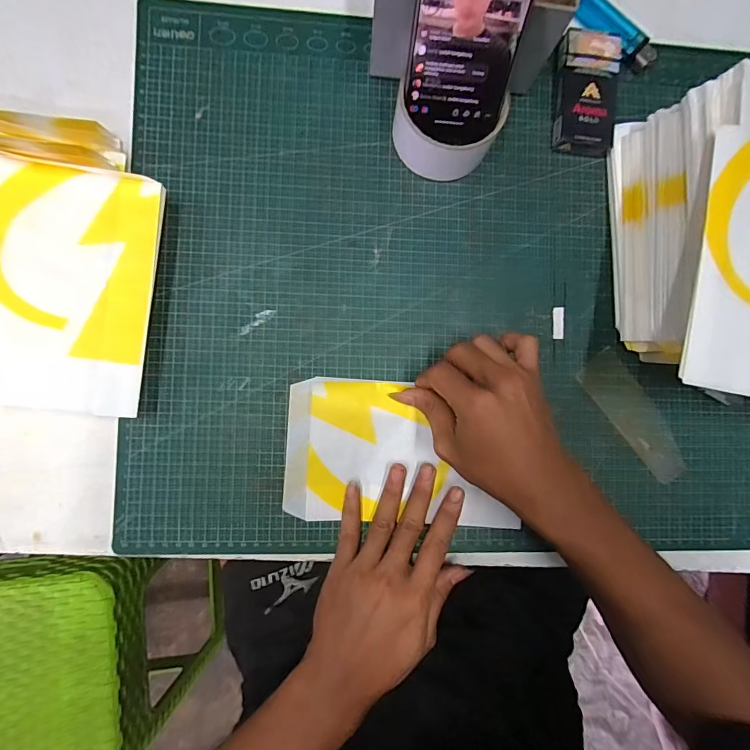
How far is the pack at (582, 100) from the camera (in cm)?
35.4
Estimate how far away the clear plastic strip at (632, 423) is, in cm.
35.5
